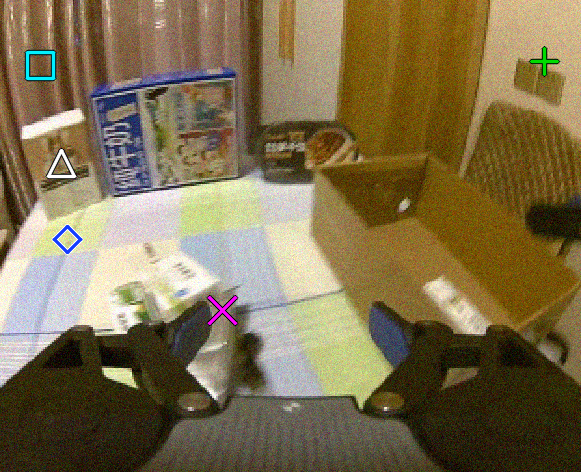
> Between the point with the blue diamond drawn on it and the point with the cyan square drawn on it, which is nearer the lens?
The point with the blue diamond drawn on it.
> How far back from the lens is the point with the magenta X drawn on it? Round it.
Approx. 0.35 meters.
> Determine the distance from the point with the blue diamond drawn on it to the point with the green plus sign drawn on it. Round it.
Approx. 1.19 meters.
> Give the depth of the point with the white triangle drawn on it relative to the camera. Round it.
Approx. 0.50 meters.
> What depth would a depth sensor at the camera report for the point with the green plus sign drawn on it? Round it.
Approx. 0.59 meters.
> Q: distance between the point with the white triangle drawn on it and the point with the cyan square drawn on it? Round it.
Approx. 1.04 meters.
